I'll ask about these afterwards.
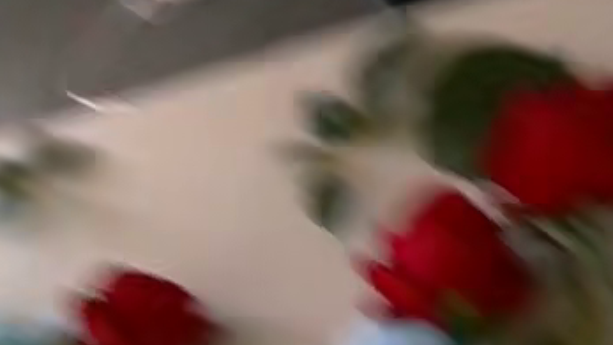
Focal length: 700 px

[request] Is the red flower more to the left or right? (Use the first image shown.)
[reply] left
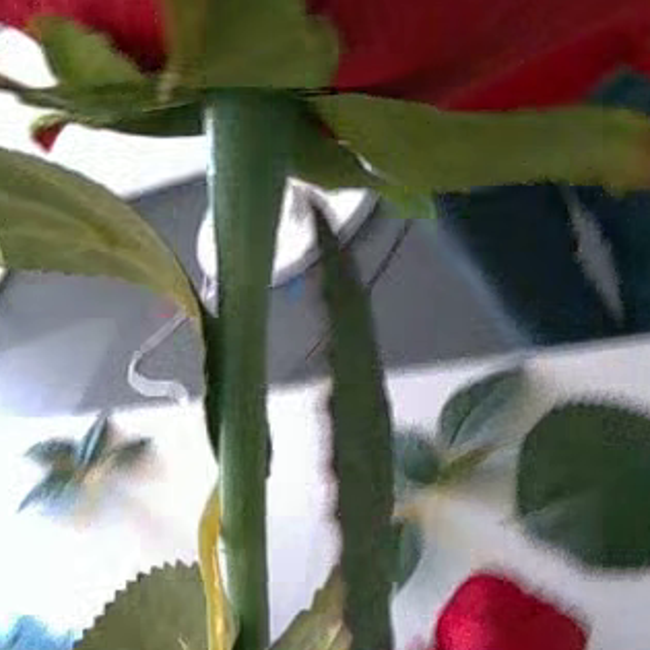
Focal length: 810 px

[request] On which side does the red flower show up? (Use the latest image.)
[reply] right
